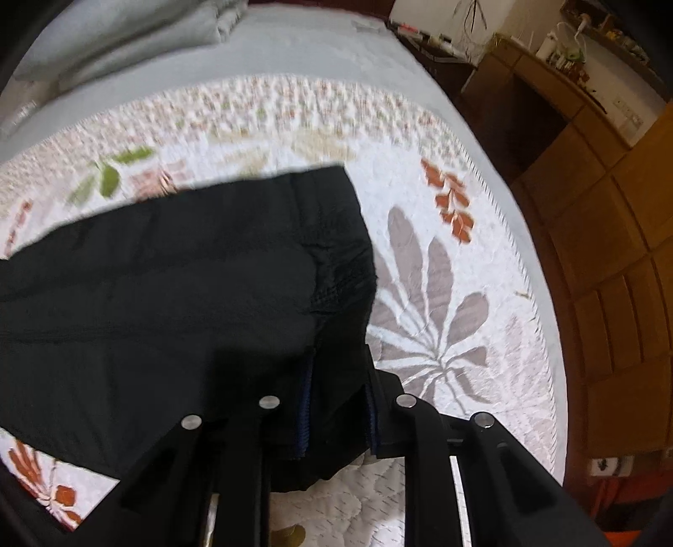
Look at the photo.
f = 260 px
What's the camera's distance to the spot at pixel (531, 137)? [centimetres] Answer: About 107.0 cm
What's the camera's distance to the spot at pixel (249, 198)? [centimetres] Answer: About 16.5 cm
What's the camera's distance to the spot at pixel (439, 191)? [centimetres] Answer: About 22.6 cm
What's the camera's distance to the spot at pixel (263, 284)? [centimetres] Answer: About 14.3 cm
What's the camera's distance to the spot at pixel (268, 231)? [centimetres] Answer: About 15.7 cm
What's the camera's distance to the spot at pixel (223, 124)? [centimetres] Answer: About 22.0 cm
